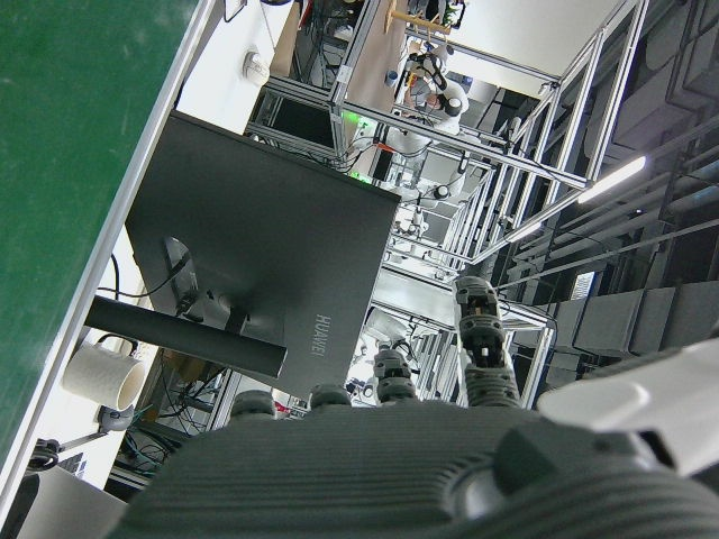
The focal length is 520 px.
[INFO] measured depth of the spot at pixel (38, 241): 0.220 m
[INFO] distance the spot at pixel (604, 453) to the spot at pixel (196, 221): 0.566 m
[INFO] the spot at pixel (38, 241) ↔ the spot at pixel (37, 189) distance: 0.024 m
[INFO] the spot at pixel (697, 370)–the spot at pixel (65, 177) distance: 0.235 m
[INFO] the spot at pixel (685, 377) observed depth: 0.079 m
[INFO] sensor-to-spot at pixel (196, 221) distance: 0.583 m
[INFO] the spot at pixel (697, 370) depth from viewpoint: 0.080 m
